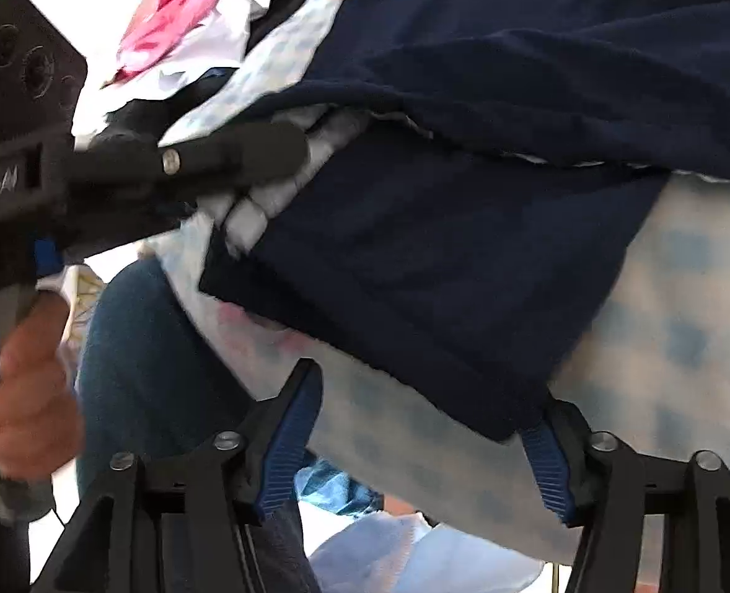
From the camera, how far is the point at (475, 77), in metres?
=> 0.118 m.
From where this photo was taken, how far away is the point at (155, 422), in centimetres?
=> 20.8 cm.
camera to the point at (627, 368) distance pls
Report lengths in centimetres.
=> 9.3 cm.
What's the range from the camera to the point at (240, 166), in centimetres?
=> 9.5 cm.
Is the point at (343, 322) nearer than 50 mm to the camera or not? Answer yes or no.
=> No.
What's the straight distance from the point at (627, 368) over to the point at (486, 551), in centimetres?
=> 26.3 cm.
